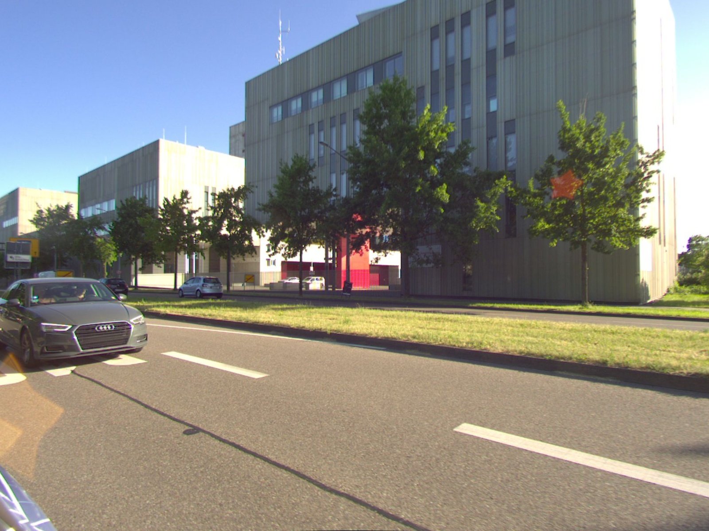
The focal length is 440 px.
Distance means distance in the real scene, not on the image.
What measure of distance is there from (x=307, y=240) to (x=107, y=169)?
2471 inches

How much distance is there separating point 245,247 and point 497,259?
21.9m

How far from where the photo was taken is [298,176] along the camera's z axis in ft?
108

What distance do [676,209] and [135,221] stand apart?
55729mm

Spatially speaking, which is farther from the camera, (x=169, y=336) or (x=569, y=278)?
(x=569, y=278)

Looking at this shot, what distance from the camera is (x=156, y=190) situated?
2587 inches

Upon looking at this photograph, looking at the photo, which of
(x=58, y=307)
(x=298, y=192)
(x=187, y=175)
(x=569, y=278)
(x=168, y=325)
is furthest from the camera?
(x=187, y=175)

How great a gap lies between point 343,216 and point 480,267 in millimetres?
10608

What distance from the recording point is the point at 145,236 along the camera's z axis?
5578 centimetres

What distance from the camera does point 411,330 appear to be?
943 cm

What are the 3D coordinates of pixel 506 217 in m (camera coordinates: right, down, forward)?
(10.33, -3.18, 30.02)

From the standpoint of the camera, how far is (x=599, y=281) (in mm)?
25936

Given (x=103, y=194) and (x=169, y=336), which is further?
(x=103, y=194)

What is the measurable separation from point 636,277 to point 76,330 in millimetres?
26681

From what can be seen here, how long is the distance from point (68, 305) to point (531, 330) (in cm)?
921

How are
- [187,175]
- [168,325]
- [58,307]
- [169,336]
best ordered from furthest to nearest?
[187,175] → [168,325] → [169,336] → [58,307]

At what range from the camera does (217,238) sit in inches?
1549

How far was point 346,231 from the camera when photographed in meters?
29.0

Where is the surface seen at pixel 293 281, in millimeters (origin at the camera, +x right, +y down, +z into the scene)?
(-6107, 1558, 44236)

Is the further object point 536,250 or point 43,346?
point 536,250

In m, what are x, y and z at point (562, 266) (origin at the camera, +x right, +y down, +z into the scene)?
(12.88, 0.05, 27.34)

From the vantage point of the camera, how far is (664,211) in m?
32.3

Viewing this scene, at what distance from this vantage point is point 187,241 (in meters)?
47.5
